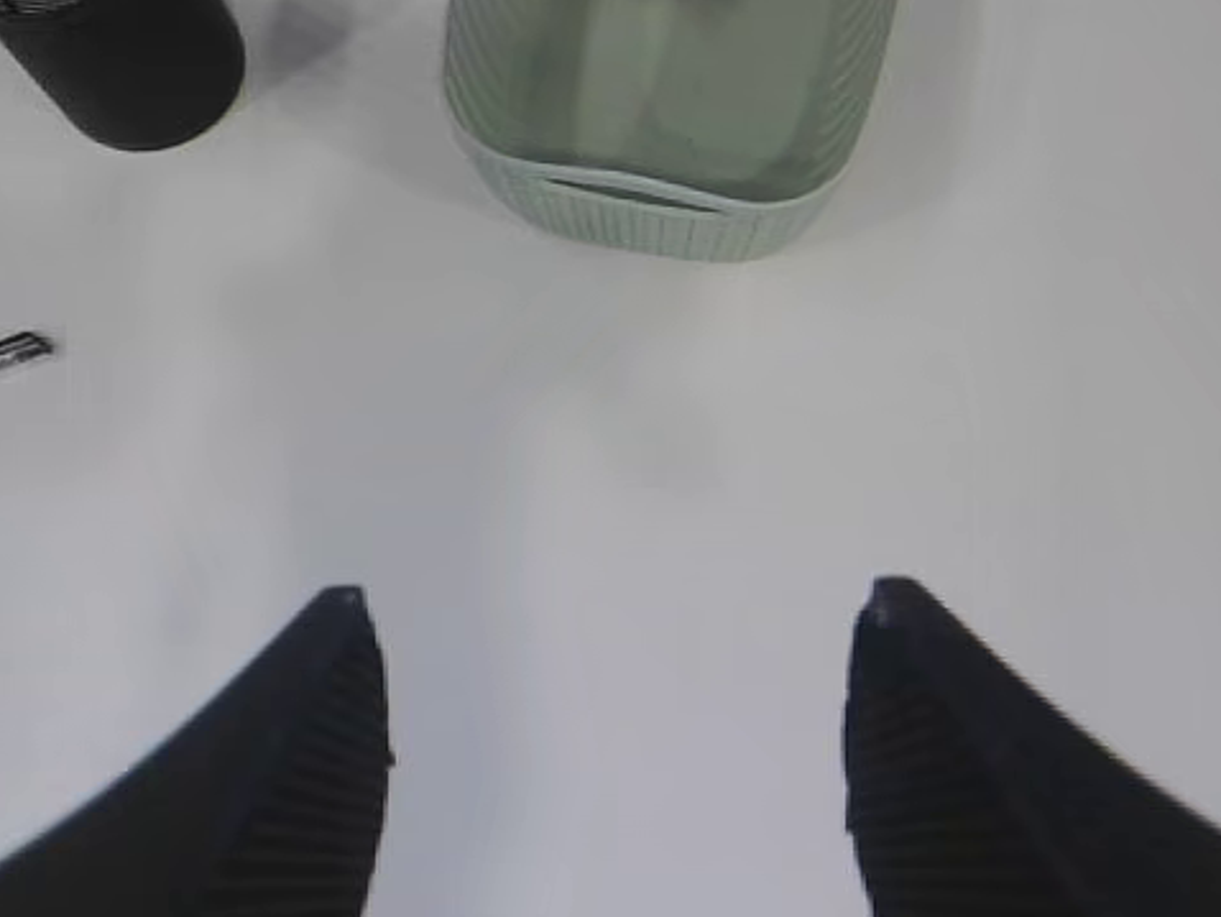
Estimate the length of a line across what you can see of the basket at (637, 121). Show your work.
Actual size ≈ 15.9 cm
Edges: (448, 25), (890, 25)
Apparent size = 890 - 448 = 442 px
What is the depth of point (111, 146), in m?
0.523
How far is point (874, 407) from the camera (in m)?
0.487
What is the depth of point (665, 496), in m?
0.477
